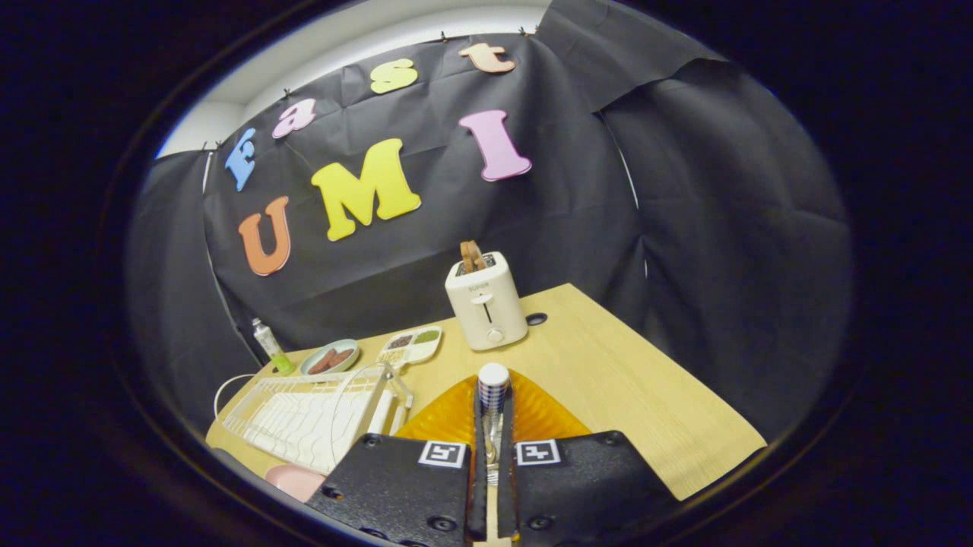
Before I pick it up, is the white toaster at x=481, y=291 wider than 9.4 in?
no
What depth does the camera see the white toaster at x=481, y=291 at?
416 mm
